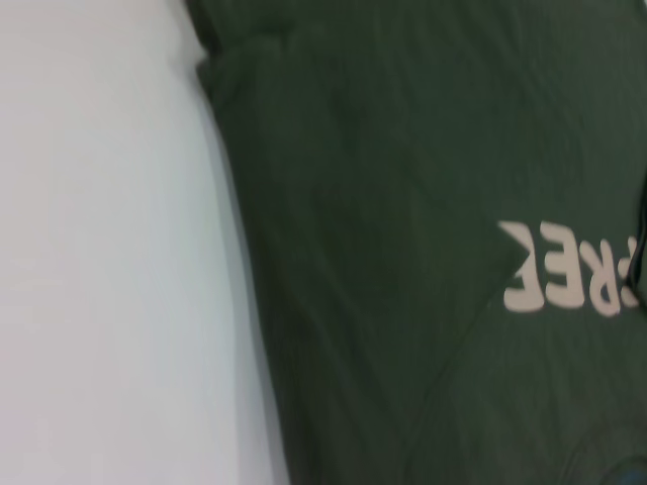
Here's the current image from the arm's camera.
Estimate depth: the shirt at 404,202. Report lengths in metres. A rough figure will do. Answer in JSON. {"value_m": 0.34}
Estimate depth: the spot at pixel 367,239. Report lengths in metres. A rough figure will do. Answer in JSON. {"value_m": 0.31}
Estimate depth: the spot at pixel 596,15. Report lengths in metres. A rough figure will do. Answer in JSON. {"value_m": 0.56}
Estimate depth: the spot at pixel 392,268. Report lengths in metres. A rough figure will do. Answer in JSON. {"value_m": 0.31}
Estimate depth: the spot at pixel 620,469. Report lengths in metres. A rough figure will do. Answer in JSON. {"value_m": 0.36}
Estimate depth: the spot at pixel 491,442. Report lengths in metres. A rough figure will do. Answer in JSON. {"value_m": 0.31}
